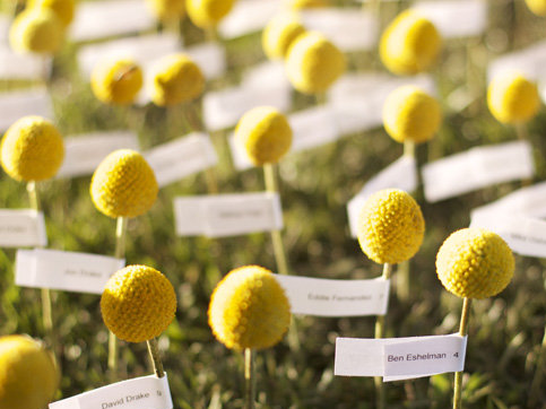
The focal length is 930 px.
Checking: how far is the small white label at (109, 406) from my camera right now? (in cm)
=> The small white label at (109, 406) appears at a camera distance of 37.4 cm.
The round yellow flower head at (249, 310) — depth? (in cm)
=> The picture puts the round yellow flower head at (249, 310) at a depth of 34.0 cm.
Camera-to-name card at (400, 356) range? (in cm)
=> By my estimate, the name card at (400, 356) is 38.0 cm from the camera.
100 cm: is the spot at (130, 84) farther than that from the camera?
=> No.
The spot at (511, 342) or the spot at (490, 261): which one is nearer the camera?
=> The nearer to the camera, of the spot at (511, 342) and the spot at (490, 261), is the spot at (490, 261).
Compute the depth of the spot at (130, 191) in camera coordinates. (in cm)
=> In this image, the depth of the spot at (130, 191) is roughly 39.8 cm.
